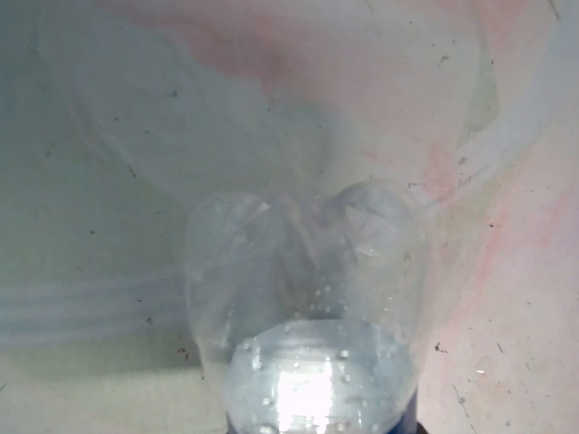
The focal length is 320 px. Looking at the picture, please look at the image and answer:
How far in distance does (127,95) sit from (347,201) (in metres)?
0.081

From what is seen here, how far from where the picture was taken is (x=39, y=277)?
116 millimetres

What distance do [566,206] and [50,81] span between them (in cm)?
19.5

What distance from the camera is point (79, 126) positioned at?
0.115 m

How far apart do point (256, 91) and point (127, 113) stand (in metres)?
0.043

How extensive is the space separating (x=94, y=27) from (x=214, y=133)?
4.6 cm

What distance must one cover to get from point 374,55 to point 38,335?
150mm

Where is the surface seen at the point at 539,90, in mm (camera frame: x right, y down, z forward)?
(100, -46, 120)

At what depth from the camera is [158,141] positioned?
11.6cm

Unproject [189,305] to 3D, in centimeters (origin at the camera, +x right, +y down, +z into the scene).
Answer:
(-3.6, 3.1, 11.8)

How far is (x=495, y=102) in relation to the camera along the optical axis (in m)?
0.120

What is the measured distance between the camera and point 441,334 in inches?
4.80

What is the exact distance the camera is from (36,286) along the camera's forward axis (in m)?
0.116

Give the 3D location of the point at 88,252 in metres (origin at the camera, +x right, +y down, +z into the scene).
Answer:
(-0.068, 0.012, 0.116)

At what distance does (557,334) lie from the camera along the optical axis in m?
0.124

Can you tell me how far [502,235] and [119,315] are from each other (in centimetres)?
15.1

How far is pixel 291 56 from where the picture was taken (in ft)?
0.383

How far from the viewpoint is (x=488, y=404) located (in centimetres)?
12.4
